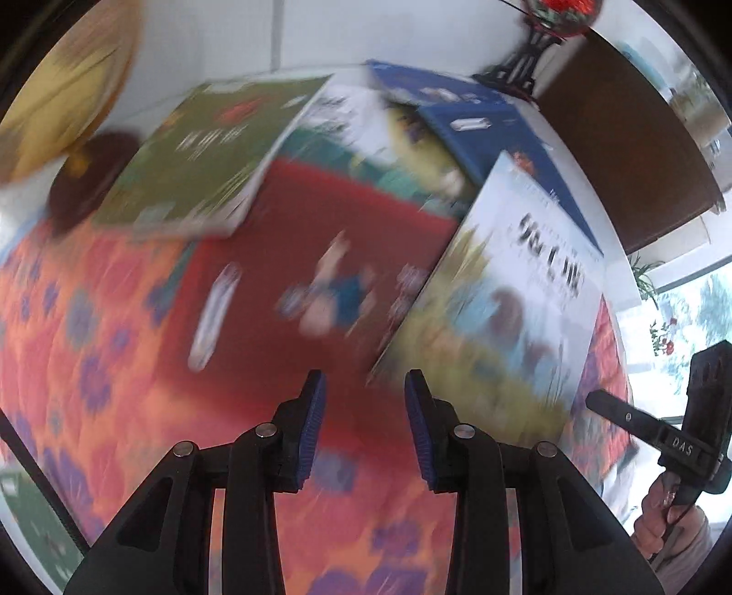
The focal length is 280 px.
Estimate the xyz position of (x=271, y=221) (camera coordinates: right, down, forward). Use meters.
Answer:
(-0.056, -0.051, 0.159)

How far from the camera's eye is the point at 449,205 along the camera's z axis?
197mm

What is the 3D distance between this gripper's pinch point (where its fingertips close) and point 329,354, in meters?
0.031

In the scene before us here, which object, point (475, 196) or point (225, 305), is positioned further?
point (475, 196)

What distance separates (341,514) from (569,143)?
2.035 ft

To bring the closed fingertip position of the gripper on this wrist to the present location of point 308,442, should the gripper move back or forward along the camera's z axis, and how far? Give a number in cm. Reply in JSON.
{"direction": "back", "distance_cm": 5.0}

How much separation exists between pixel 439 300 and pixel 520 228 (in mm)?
102

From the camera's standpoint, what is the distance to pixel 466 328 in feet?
0.555

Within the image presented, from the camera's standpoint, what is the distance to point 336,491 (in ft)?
0.477

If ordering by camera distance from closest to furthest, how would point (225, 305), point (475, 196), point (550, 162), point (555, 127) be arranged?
point (225, 305) → point (475, 196) → point (550, 162) → point (555, 127)

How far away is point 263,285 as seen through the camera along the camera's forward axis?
153mm

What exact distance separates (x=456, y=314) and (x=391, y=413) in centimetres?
7.3

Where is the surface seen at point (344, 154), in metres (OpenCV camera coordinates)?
(-0.014, -0.109, 0.183)

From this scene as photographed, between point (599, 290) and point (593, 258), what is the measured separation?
34 millimetres

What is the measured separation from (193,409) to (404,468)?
13.8 cm

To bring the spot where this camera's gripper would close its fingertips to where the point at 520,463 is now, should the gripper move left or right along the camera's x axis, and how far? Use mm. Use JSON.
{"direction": "right", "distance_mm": 47}

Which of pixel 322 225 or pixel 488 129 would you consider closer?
pixel 322 225

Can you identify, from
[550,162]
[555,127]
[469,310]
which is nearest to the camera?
[469,310]

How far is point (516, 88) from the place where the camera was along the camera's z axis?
0.334 meters

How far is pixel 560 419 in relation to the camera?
17.0 cm

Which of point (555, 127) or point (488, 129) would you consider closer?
point (488, 129)

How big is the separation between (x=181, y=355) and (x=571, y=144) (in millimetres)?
622

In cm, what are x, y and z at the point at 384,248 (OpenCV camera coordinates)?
(1.3, -3.5, 17.1)

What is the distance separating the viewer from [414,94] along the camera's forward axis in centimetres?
25.6

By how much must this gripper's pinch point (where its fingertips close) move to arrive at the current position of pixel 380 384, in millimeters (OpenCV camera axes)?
(10, 11, 26)

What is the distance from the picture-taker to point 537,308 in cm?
18.3

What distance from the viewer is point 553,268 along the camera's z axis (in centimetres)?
19.5
